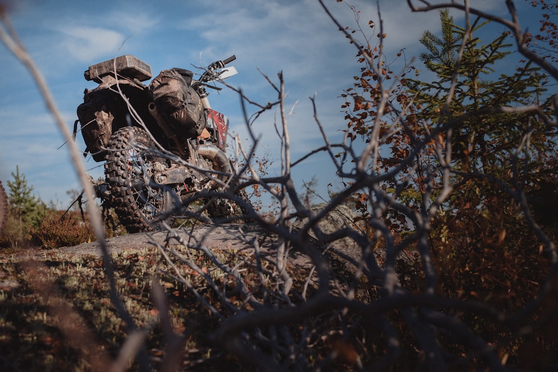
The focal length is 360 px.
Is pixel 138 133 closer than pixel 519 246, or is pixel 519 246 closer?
pixel 519 246

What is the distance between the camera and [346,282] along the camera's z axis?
11.4ft

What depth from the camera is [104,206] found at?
21.9 ft

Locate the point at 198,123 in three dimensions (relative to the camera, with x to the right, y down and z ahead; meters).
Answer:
(-1.52, -1.17, 6.84)

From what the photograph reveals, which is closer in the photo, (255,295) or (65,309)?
(65,309)

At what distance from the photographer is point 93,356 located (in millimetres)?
1937

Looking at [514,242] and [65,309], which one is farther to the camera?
[514,242]

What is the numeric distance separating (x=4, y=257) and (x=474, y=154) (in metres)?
5.66

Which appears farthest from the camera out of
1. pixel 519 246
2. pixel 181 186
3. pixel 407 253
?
pixel 181 186

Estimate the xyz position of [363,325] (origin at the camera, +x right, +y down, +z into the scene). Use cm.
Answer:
(64, 105, 273)

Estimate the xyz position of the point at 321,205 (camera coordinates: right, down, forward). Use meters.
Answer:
(0.83, 0.39, 7.06)

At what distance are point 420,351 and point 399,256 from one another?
262 centimetres

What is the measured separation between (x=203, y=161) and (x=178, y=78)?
2.04 m

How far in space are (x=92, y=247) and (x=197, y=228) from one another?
4.54ft

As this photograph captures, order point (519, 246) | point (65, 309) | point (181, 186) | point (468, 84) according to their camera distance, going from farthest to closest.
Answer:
point (181, 186) > point (468, 84) > point (519, 246) > point (65, 309)

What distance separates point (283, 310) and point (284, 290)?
1137mm

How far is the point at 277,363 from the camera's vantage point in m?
1.67

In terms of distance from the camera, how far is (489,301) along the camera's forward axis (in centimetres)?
234

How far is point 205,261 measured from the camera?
13.1ft

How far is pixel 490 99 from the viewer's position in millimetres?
4664

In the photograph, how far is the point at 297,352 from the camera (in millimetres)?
1822

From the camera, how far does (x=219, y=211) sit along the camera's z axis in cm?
837

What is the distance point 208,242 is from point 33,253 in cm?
211
